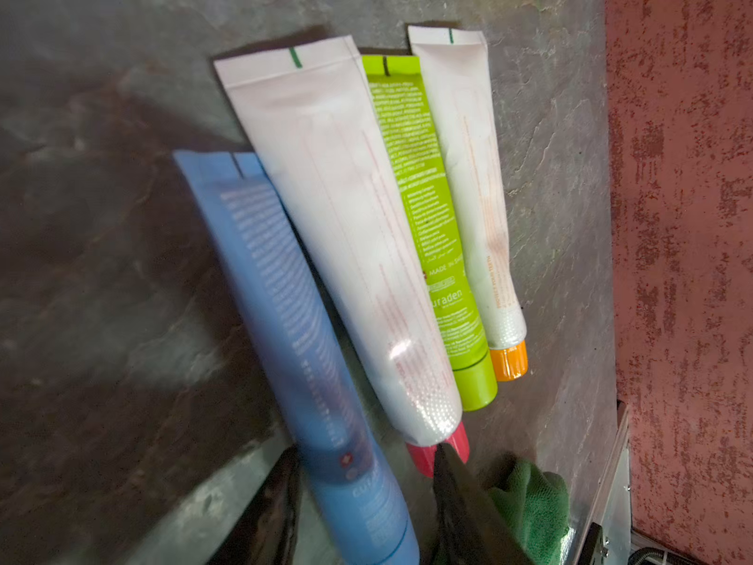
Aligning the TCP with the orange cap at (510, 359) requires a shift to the right.
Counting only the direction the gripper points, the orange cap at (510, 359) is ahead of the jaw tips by 7.2 cm.
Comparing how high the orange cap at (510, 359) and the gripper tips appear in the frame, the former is higher.
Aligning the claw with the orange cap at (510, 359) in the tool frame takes 7.7 cm right and 2.5 cm down.
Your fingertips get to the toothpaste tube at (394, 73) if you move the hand 1.1 cm right, 10.0 cm up and 9.2 cm forward.
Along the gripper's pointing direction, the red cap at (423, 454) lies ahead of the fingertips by 2.5 cm.
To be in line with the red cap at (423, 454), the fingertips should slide 2.3 cm right.
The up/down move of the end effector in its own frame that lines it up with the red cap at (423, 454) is 3.3 cm down.
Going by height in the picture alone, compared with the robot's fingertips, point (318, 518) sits lower.
